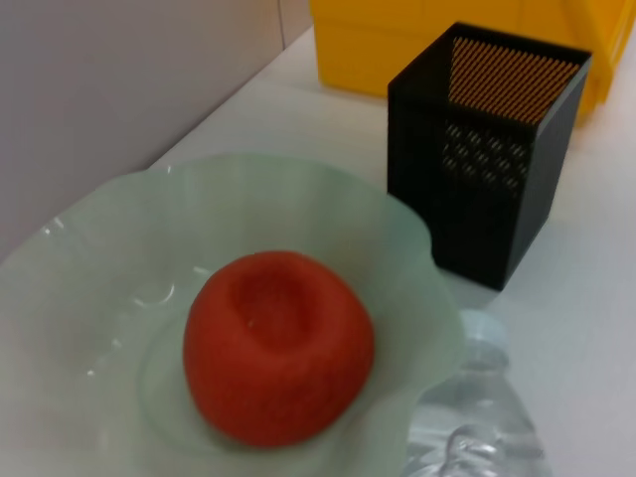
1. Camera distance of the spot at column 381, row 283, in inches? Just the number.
11.6
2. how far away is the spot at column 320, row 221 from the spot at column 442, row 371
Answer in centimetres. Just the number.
12.1
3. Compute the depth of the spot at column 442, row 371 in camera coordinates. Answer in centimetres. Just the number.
23.9
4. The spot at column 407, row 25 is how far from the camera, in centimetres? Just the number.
41.5
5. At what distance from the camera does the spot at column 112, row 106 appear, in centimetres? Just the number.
39.6
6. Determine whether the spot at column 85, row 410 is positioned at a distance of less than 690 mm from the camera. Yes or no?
yes
